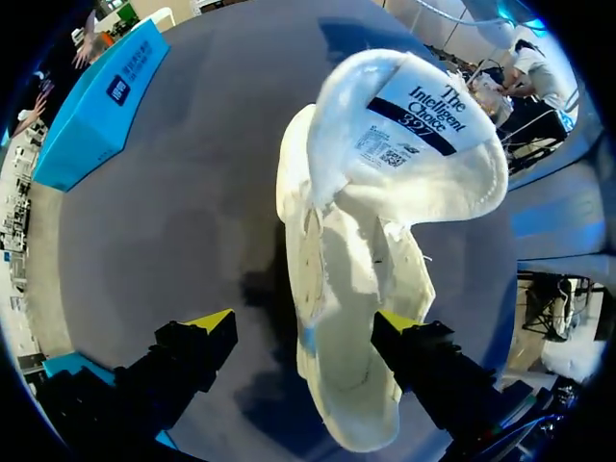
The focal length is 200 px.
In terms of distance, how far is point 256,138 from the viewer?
219 mm

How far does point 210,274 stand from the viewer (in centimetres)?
19.9

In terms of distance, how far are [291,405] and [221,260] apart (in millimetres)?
191

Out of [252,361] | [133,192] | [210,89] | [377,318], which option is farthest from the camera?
[210,89]

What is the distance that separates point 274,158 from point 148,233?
0.616 feet

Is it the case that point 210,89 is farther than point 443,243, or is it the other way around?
point 210,89

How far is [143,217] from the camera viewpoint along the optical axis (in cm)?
20.8

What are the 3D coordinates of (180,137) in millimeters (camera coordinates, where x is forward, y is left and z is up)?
(221, 177, 138)

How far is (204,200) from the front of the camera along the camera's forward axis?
209mm

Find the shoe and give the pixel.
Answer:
(366,242)

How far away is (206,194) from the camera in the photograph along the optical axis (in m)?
0.210

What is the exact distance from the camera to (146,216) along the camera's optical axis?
0.208 meters

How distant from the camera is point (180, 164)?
0.216m

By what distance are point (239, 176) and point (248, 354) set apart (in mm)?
197

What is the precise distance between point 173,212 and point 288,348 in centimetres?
20.5

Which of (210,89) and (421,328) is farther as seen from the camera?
(210,89)

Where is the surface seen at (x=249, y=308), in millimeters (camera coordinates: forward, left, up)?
(195, 58, -75)

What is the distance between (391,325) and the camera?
8.0cm
